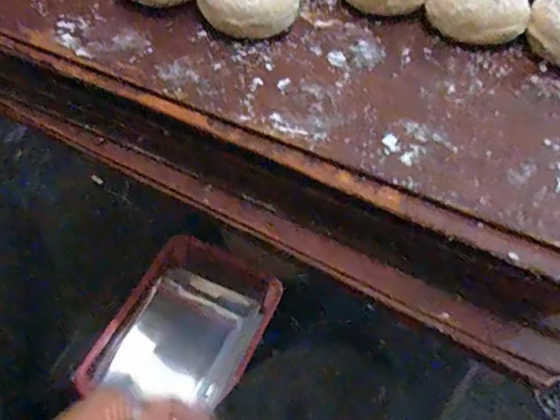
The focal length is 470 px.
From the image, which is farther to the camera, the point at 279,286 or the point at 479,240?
the point at 279,286

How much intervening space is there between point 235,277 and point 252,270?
28mm

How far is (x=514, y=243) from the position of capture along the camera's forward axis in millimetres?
334

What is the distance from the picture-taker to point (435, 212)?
342mm

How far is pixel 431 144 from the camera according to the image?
1.225 feet

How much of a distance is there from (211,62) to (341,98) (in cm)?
11.4

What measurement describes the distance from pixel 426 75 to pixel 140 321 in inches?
20.70

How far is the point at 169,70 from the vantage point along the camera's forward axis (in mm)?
384

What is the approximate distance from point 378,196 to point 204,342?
0.46m

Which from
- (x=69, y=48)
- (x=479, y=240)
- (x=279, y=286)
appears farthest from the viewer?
(x=279, y=286)

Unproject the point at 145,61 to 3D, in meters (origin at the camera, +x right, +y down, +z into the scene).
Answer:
(-0.114, -0.126, 0.388)

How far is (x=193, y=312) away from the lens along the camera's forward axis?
2.350 ft

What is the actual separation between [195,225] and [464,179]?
433 mm

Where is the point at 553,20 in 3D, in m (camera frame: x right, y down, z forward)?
(0.234, -0.164, 0.435)

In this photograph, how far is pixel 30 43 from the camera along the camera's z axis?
1.275 feet

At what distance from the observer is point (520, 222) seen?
340 mm

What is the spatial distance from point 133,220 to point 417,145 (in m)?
0.47

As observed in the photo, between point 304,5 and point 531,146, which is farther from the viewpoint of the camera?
point 304,5

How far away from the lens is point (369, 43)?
437mm

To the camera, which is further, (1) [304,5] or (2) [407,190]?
(1) [304,5]

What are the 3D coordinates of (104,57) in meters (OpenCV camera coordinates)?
(-0.148, -0.129, 0.382)

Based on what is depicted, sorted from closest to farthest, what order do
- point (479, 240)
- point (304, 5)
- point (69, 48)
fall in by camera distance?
point (479, 240) → point (69, 48) → point (304, 5)

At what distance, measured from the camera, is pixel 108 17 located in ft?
1.35
